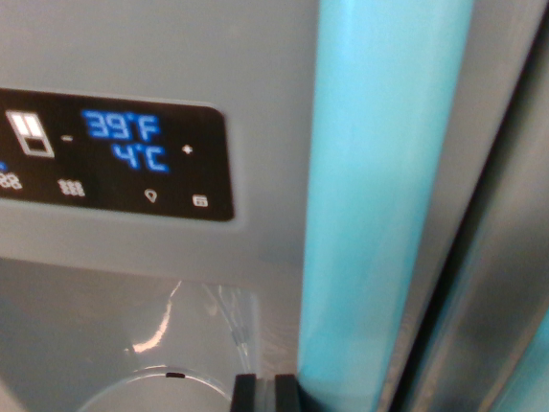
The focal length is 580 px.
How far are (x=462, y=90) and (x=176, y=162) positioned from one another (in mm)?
67

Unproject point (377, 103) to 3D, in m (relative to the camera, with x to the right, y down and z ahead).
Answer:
(0.018, -0.018, 0.104)

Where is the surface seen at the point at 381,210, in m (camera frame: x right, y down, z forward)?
(0.021, 0.001, 0.115)

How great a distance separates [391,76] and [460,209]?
0.043 m

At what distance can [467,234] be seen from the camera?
13.4 cm

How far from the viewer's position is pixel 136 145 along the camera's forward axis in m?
0.140

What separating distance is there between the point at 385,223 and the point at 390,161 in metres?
0.014

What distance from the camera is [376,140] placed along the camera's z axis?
0.107 meters

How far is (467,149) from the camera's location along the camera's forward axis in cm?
12.2

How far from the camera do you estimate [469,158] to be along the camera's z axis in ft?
0.402

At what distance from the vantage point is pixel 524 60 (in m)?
0.109

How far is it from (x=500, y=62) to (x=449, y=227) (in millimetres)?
40

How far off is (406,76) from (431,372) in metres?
0.090

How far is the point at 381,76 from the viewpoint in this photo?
10.2cm

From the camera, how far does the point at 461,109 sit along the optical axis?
117 mm

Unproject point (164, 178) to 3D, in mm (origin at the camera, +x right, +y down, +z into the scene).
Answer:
(-28, -7, 146)

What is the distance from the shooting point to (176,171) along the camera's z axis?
0.143 metres

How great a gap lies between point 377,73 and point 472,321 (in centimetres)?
7.2
